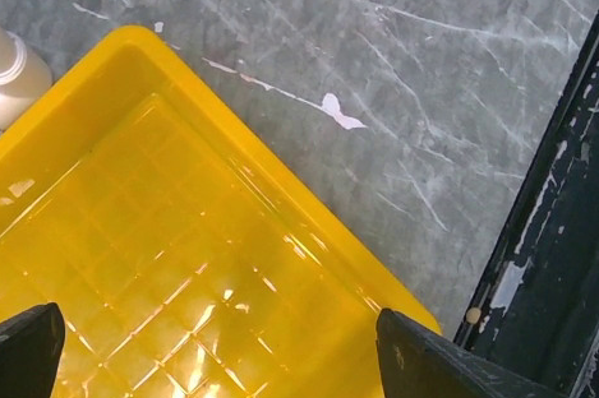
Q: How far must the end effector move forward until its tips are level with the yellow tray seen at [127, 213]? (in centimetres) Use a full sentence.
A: In the gripper's forward direction, the gap from the tips to the yellow tray seen at [127, 213] measures 16.4 centimetres.
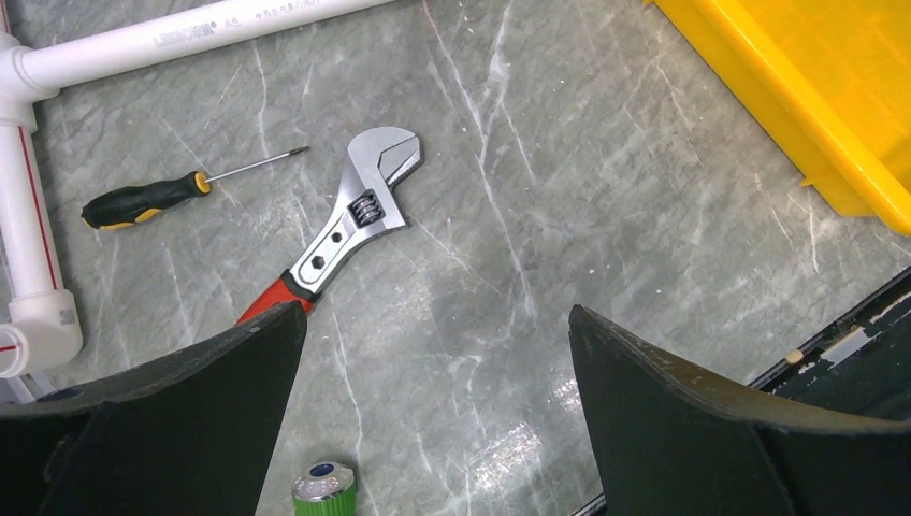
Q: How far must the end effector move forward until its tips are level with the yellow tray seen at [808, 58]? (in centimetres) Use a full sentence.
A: In the gripper's forward direction, the gap from the tips to the yellow tray seen at [808, 58] measures 20.4 centimetres.
